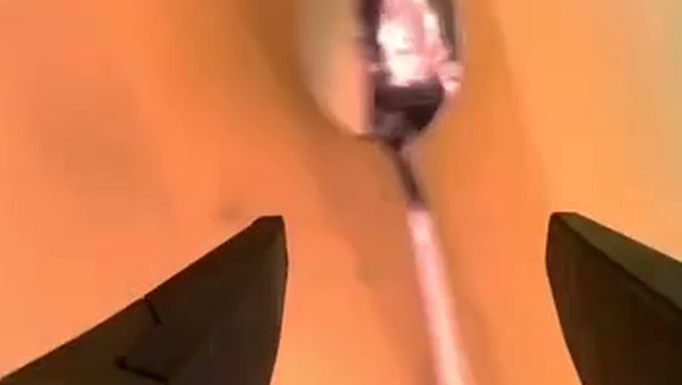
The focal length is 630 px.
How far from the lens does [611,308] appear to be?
85 mm

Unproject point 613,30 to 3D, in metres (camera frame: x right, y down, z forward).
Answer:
(0.066, -0.040, 0.148)

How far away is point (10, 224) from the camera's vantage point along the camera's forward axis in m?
0.16

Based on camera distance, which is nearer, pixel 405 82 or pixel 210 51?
pixel 405 82

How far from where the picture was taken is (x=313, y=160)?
15.6 cm

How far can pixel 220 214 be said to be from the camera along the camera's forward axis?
0.521 ft

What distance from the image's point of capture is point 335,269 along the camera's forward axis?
163mm

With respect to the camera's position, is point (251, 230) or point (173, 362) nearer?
point (173, 362)

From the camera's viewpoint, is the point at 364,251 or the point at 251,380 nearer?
the point at 251,380

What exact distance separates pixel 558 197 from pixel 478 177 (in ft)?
0.07

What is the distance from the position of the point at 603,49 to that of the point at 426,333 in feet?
0.28

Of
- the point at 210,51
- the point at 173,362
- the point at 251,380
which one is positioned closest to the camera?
the point at 173,362

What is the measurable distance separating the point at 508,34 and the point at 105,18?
0.310 ft

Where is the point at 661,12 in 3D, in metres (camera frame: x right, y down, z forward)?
(0.079, -0.044, 0.148)

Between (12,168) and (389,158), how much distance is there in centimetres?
9.0

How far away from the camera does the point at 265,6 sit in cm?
14.6

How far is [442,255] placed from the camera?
16.2 cm

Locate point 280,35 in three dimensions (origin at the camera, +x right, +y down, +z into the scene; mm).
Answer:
(-14, -37, 147)

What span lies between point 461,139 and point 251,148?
0.168 feet

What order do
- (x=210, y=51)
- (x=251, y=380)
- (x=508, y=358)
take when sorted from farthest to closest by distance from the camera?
(x=508, y=358)
(x=210, y=51)
(x=251, y=380)

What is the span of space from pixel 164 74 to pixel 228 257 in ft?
0.25

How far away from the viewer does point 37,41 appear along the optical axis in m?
0.15

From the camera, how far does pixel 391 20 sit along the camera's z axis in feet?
0.40
